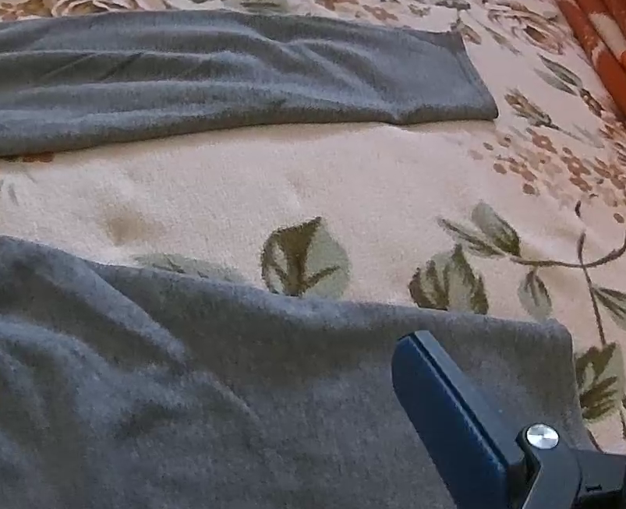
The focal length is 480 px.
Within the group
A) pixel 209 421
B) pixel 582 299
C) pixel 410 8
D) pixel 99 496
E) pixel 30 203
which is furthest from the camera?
pixel 410 8

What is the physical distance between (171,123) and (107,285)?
134 millimetres

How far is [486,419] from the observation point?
88 millimetres

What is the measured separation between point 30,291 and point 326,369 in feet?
0.52

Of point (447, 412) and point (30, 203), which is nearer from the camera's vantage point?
point (447, 412)

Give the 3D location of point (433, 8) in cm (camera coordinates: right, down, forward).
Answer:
(15.5, -27.4, 49.5)

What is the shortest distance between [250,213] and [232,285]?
0.212 ft

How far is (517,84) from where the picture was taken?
0.45m

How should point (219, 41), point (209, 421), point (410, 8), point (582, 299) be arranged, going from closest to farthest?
1. point (209, 421)
2. point (582, 299)
3. point (219, 41)
4. point (410, 8)

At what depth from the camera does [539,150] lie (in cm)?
39.5

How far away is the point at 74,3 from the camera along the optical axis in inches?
15.10

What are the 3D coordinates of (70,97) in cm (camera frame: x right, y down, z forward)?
(-17.6, -11.5, 30.8)

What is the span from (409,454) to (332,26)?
0.37 metres

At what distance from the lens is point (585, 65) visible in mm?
523

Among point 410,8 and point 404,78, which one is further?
point 410,8

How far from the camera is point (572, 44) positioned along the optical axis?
1.805 feet

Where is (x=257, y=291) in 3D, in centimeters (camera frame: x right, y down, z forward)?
(-2.8, 1.9, 24.9)

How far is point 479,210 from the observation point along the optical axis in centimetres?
33.5

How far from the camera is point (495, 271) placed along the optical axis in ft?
1.01

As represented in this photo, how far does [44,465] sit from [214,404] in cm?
8.7

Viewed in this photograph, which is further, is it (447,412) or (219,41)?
(219,41)

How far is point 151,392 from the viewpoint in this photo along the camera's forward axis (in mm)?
213

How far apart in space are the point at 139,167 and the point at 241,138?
7.6 centimetres
